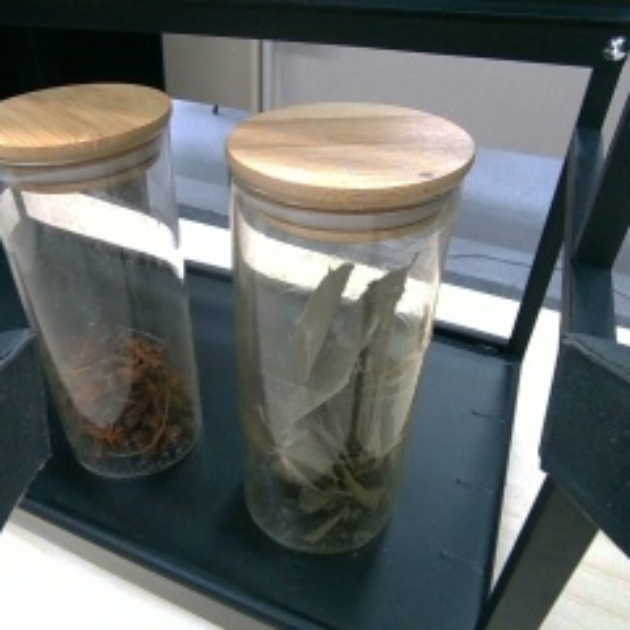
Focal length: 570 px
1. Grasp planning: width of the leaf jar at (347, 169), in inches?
2.4
